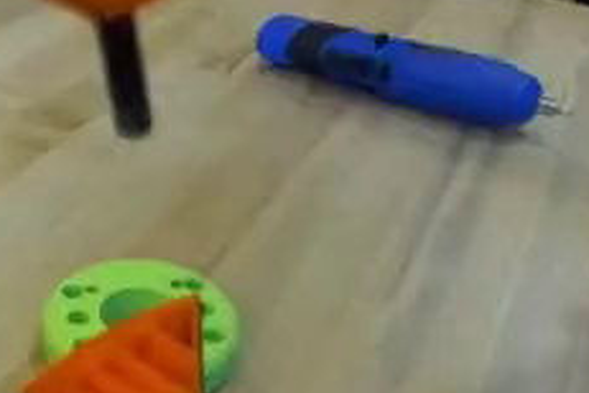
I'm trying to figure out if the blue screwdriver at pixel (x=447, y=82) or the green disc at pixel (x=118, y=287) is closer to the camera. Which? The green disc.
